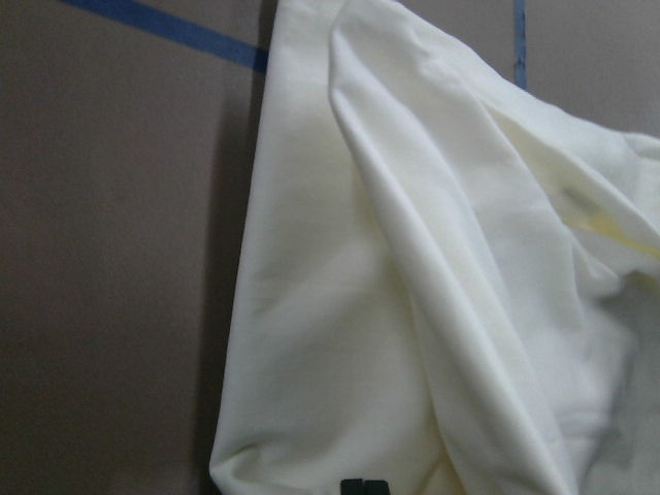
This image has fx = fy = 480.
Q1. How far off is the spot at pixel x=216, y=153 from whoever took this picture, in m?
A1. Roughly 0.174 metres.

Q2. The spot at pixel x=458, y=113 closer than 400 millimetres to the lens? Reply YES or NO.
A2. YES.

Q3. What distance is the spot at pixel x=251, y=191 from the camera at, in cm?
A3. Roughly 17.8 centimetres.

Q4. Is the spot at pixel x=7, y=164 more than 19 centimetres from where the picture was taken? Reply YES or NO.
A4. NO.

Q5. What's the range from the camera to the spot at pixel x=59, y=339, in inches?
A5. Roughly 5.6 inches.

